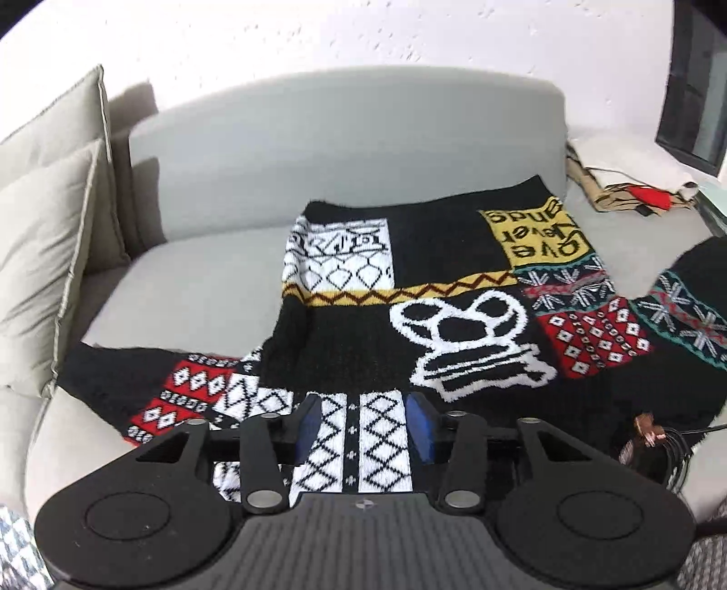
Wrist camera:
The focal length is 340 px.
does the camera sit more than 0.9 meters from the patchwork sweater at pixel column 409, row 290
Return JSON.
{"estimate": false}
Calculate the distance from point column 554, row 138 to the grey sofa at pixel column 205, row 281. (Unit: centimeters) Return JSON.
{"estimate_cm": 60.3}
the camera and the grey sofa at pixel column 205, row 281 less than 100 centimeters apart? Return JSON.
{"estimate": true}
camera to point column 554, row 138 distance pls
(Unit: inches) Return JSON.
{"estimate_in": 17.9}
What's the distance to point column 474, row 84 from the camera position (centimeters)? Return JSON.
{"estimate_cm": 42.4}
